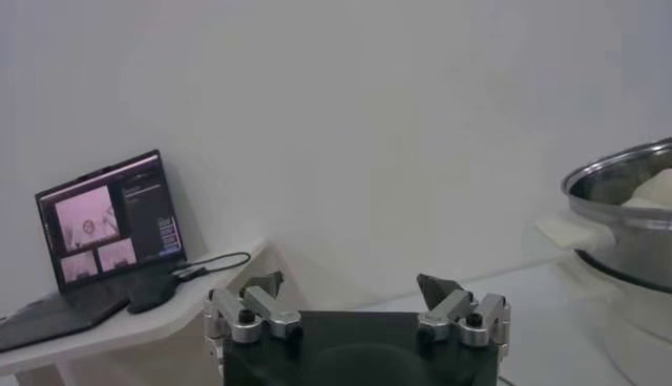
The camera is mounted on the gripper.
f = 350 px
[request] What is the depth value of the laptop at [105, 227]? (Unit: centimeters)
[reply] Around 78 centimeters.
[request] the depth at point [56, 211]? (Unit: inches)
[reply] Around 32 inches.
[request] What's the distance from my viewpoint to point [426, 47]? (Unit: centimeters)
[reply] Around 65 centimeters.
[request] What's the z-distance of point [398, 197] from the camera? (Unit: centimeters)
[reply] Around 71 centimeters.
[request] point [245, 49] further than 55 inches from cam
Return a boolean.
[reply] False
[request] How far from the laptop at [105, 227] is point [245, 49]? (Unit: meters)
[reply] Around 0.51 meters.
